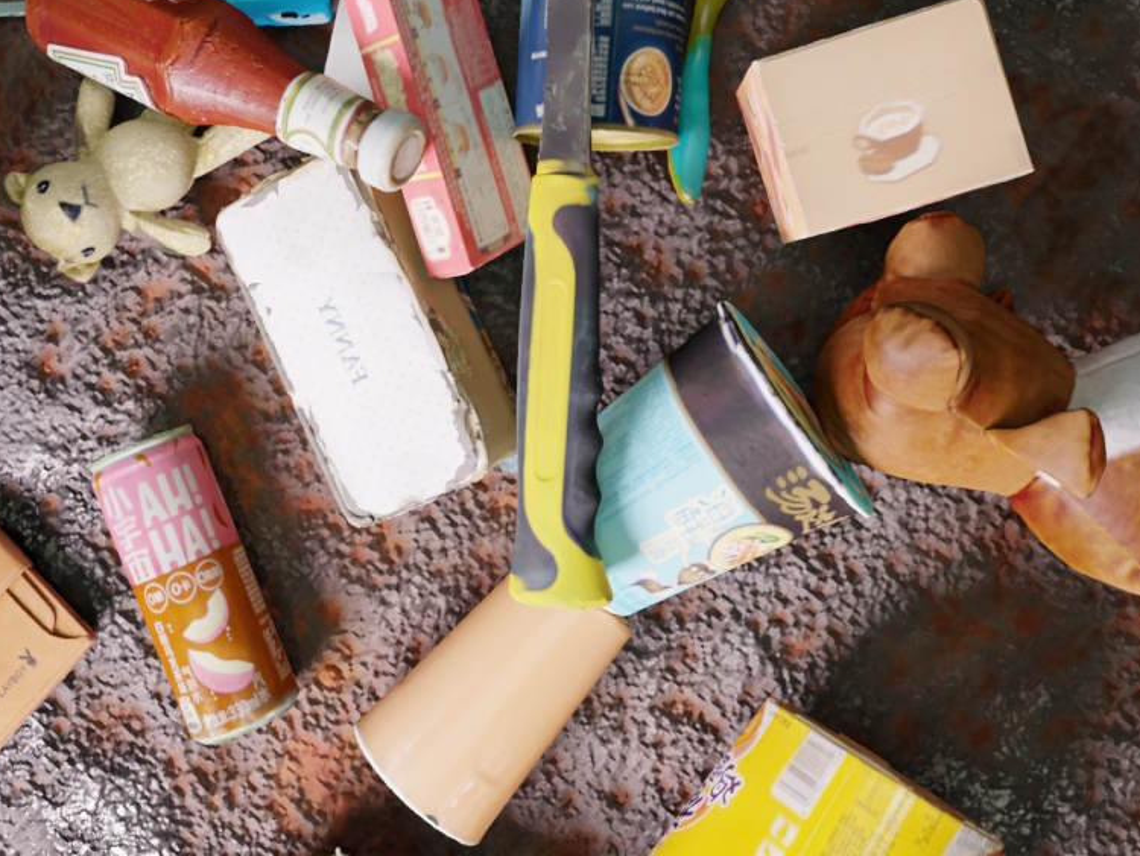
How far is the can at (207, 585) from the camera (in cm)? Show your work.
Edge pixels: (138, 444), (253, 731)
Physical size ~ 15.2 cm
Size in the image = sqrt((253 - 138)**2 + (731 - 444)**2) = 309 px
Focal length ~ 1390 px
Depth = focal length * physical size / size in the image = 1390 * 15.2 / 309 = 68.4 cm
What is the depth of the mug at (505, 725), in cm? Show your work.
Edge pixels: (600, 609), (437, 830)
Physical size ~ 12.9 cm
Size in the image = sqrt((600 - 437)**2 + (830 - 609)**2) = 275 px
Depth = focal length * physical size / size in the image = 1390 * 12.9 / 275 = 65.2 cm
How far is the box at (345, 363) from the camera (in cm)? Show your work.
Edge pixels: (298, 167), (445, 495)
Physical size ~ 17.0 cm
Size in the image = sqrt((445 - 298)**2 + (495 - 167)**2) = 359 px
Depth = focal length * physical size / size in the image = 1390 * 17.0 / 359 = 65.8 cm
